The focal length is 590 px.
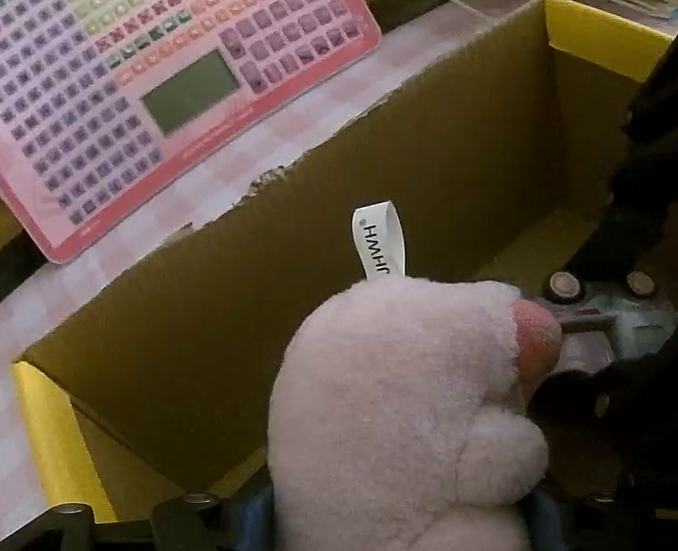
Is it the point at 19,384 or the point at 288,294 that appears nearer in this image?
the point at 19,384

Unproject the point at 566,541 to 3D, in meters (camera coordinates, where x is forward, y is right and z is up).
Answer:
(0.090, 0.039, -0.046)

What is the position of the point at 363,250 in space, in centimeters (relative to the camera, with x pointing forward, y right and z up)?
(15.2, 0.6, 0.7)

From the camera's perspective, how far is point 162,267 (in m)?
0.18

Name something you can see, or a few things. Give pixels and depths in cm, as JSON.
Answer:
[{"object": "open cardboard box", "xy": [322, 225], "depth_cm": 20.6}, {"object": "pink plush toy", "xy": [409, 448], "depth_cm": 11.4}]

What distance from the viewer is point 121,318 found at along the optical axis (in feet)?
0.59

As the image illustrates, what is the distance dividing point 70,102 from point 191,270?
0.28 metres

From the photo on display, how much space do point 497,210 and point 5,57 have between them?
0.36 meters

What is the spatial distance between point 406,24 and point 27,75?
31.4 centimetres

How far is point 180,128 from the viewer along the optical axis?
1.383 ft

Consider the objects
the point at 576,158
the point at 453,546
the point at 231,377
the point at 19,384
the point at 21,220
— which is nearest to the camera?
the point at 453,546

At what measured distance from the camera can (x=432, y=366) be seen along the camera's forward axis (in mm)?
119

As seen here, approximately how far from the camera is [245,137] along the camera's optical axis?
0.44 meters

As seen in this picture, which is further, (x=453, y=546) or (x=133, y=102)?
(x=133, y=102)

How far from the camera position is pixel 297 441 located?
12.3 cm

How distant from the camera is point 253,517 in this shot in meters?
0.11

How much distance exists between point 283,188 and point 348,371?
0.09m

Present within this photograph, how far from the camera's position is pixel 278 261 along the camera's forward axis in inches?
8.00
